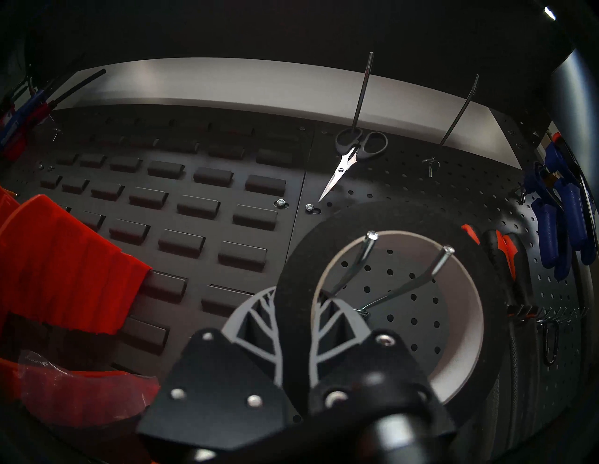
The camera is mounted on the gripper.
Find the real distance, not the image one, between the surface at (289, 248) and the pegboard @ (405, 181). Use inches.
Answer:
Roughly 7.6 inches.
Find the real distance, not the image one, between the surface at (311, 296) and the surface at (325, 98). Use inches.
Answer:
Roughly 25.2 inches.
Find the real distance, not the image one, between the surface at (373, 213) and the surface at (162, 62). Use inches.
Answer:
Roughly 39.3 inches.
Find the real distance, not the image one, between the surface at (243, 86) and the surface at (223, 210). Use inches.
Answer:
Roughly 20.5 inches.
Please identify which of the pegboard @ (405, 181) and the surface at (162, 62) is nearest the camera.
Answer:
Going with the pegboard @ (405, 181).
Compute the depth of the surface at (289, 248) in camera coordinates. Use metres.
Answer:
It's roughly 0.253 metres from the lens.
